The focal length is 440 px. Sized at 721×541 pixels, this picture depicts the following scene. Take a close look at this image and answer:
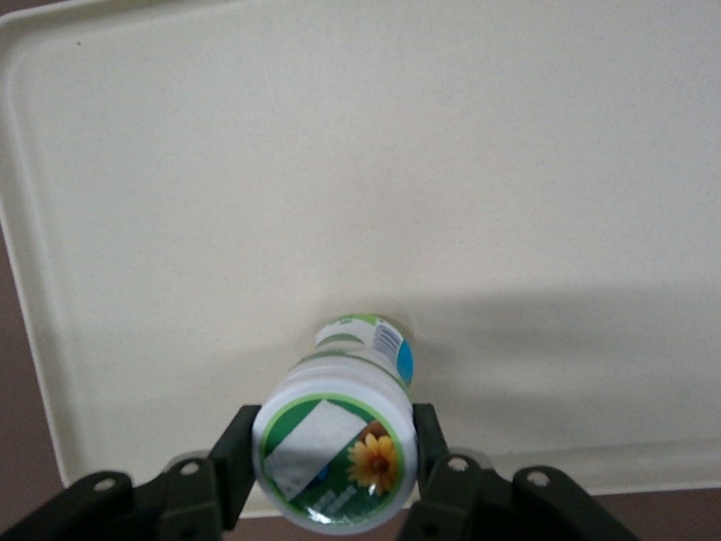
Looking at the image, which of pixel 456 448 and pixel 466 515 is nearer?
pixel 466 515

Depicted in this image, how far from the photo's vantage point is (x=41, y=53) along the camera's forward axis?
0.23 metres

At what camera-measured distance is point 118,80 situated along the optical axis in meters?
0.22

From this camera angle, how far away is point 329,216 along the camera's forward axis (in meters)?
0.22

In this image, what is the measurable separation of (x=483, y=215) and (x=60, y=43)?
235mm

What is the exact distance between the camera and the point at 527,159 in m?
0.21

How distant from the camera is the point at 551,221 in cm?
20.9

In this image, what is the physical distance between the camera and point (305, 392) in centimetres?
13.2

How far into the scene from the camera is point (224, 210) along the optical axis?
225 mm

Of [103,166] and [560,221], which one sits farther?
[103,166]

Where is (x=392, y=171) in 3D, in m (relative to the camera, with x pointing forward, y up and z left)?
(0.214, 0.049, -0.013)

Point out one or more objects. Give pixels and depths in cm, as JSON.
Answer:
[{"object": "green gum", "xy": [338, 441], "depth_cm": 13.3}, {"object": "cream-beige tray", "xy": [338, 169], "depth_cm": 21.7}]

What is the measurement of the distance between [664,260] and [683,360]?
0.165ft

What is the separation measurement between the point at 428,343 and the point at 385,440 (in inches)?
3.77

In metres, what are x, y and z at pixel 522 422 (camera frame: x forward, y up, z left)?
(0.222, -0.078, -0.080)

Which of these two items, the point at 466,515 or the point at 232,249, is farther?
the point at 232,249

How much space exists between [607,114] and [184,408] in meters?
0.27

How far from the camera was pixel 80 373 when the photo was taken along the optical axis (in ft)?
0.80
